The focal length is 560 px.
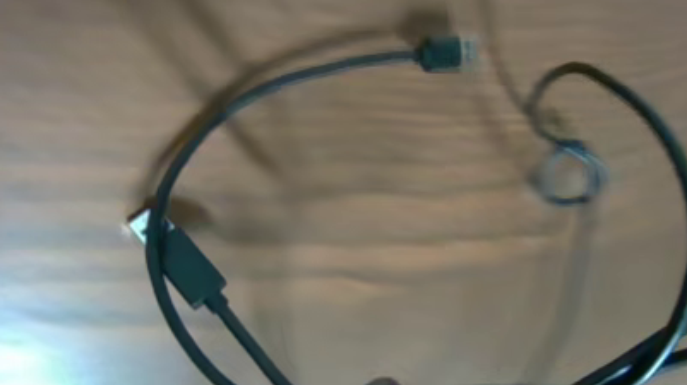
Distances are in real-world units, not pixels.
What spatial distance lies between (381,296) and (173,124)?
0.132 metres

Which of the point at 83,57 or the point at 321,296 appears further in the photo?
the point at 321,296

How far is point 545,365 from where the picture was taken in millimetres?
372

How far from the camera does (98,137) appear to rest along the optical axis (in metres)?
0.188

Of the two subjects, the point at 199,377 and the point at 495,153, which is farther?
the point at 495,153

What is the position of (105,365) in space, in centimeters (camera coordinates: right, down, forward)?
(-8.8, 6.4, 20.1)

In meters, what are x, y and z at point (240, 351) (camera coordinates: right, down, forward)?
(-0.044, 0.068, 0.233)

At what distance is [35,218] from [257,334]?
10.0 centimetres

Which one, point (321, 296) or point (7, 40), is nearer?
point (7, 40)

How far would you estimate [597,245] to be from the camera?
0.382m

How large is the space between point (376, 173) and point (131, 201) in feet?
0.363

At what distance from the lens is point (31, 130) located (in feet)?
0.578

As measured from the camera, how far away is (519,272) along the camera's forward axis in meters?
0.337

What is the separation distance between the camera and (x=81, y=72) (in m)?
0.182

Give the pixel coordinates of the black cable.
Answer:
(194, 271)

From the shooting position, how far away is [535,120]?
1.050 ft

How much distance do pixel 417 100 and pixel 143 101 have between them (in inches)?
5.00

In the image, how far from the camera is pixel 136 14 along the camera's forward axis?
18.9cm
